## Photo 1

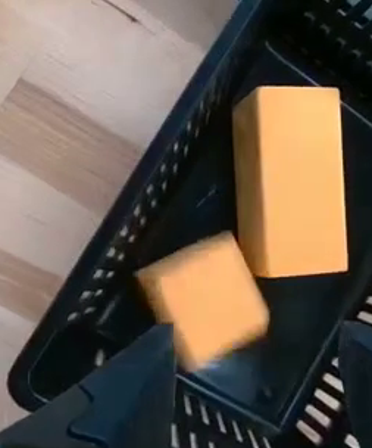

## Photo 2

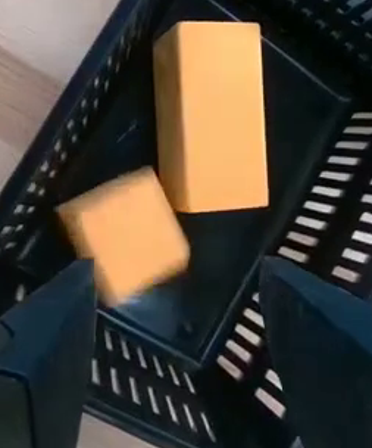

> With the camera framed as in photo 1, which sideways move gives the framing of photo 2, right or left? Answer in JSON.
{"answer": "right"}
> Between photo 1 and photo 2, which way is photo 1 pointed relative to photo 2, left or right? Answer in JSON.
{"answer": "left"}
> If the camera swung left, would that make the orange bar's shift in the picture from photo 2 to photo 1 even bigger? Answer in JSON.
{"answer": "yes"}
